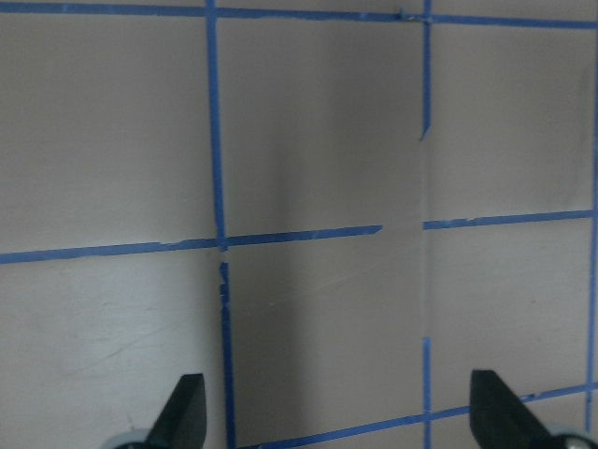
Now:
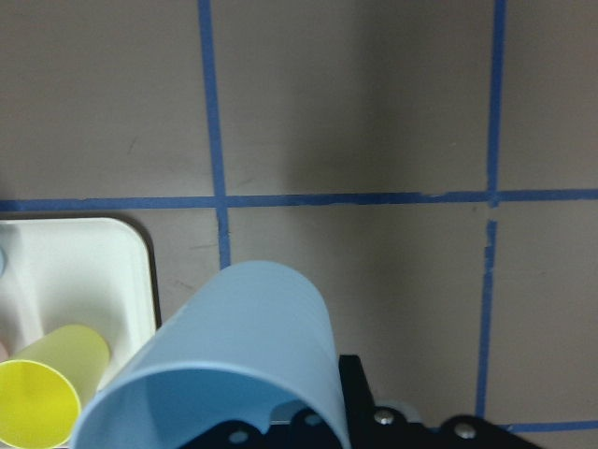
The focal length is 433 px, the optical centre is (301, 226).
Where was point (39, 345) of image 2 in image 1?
out of view
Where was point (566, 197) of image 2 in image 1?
[282, 239]
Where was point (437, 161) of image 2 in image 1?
[170, 215]
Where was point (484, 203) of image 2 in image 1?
[215, 248]
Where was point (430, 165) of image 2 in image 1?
[164, 219]
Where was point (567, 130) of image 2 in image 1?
[274, 187]
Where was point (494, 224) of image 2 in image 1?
[226, 264]
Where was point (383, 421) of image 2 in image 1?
on the gripper
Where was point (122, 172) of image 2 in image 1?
out of view
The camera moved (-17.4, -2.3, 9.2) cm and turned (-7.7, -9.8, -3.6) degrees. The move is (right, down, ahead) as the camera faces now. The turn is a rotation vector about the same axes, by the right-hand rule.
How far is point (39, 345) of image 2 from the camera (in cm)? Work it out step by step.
Match in image 1: out of view, so can't triangulate
Depth by eye ~ 34.3 cm
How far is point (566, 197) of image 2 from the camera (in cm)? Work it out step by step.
Match in image 1: (282, 239)
Lens distortion: small
Without the rotation = (282, 239) rotated by (7.7, 9.8, 3.6) degrees = (358, 182)
Shift in x = 358 - 566 = -208 px
Pixels from centre = 358 - 301 = 57 px
Depth = (focal length * move right - pixels from centre * move ahead) / shift = (433 * (-17.4) - 57 * 9.2) / (-208) = (-7534.2 - 524.4) / (-208) = -8058.6 / (-208) = 38.7 cm
